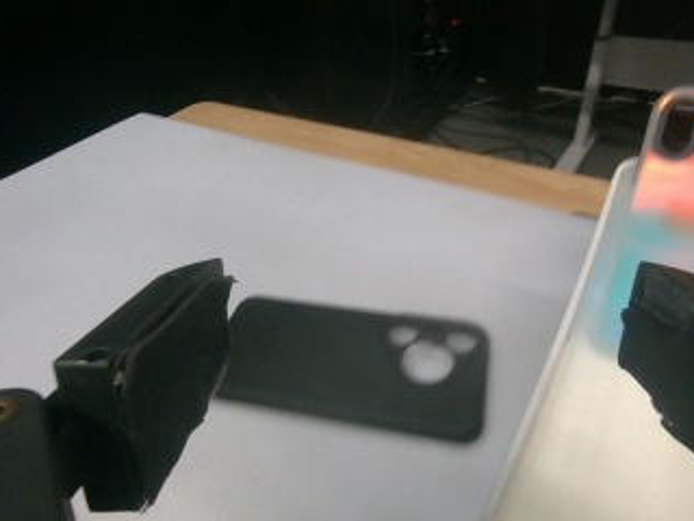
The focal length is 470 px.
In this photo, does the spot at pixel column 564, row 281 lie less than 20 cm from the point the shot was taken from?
no
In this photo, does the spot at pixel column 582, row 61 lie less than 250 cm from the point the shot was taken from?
yes
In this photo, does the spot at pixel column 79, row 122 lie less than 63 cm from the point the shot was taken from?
no
